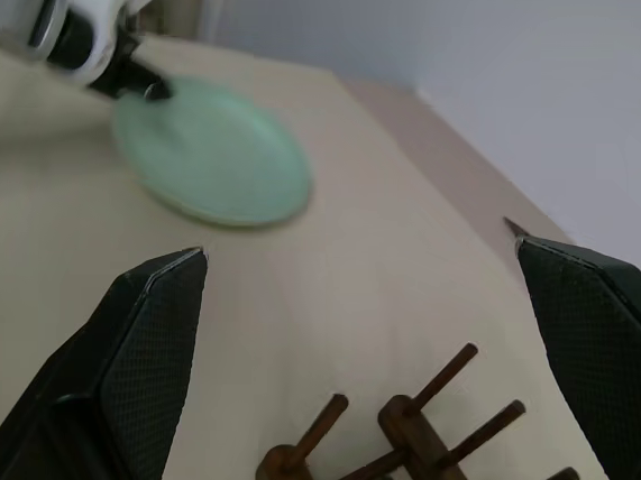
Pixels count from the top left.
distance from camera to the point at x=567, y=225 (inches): 25.3
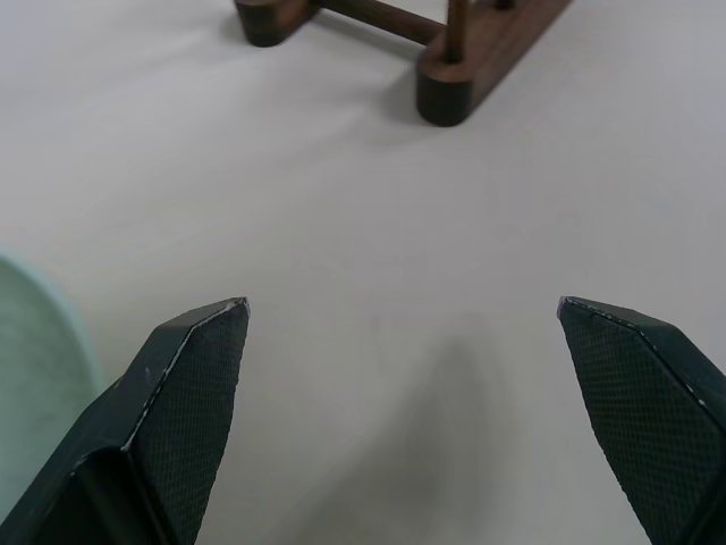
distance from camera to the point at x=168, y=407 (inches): 2.5
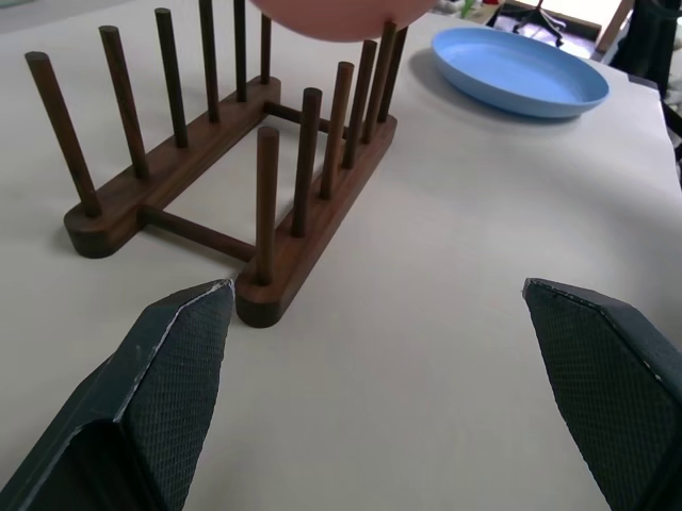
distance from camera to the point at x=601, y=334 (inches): 2.9
